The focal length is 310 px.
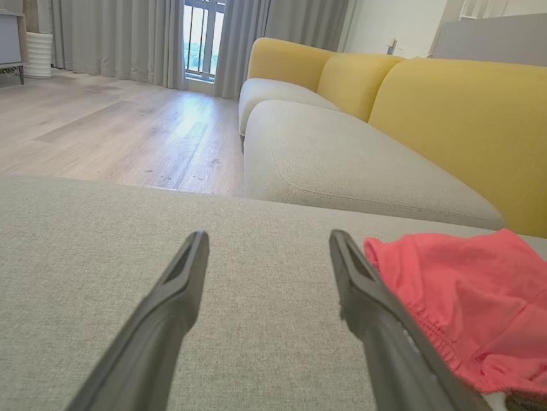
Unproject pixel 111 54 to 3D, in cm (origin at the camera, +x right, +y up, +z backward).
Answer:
(-168.9, 158.0, -319.8)

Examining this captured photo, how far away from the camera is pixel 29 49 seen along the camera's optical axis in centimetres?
240.1

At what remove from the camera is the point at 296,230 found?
350mm

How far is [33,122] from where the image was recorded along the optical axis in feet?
5.193

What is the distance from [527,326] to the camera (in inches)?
8.56

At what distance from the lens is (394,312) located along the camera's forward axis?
0.072 meters

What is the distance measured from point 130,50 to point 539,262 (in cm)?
380.4

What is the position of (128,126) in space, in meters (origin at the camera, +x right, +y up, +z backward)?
(-0.871, 0.476, -1.849)

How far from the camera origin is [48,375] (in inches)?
6.23

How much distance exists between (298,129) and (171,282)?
915 millimetres

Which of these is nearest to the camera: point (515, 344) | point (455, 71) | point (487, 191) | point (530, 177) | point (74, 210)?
point (515, 344)

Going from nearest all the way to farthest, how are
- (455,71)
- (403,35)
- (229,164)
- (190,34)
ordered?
(455,71), (229,164), (403,35), (190,34)

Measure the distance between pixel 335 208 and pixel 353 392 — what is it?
1.463 feet

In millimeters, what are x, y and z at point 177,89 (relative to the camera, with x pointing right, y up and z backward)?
(-1046, 1260, -3373)

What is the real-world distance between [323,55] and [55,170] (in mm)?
2193

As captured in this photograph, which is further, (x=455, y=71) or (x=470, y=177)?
(x=455, y=71)

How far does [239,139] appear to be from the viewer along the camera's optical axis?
207.0 cm

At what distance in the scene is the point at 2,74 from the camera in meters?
2.446

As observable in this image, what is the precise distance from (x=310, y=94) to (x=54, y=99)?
1.739 m

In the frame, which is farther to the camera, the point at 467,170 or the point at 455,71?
the point at 455,71

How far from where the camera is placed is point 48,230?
10.69 inches

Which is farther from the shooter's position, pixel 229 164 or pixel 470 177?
pixel 229 164

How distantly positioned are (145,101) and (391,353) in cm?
284.1
